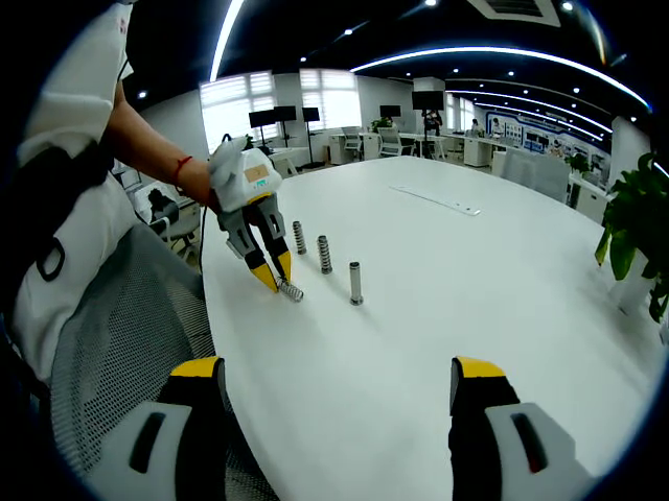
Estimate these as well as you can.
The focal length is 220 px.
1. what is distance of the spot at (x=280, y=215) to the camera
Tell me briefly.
30.0 cm, roughly.
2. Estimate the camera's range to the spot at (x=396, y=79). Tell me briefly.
470.8 cm, roughly.
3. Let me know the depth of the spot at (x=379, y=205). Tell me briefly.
It's about 55.5 cm away.
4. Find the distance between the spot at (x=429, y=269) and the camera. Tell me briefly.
I'd say 31.9 cm.
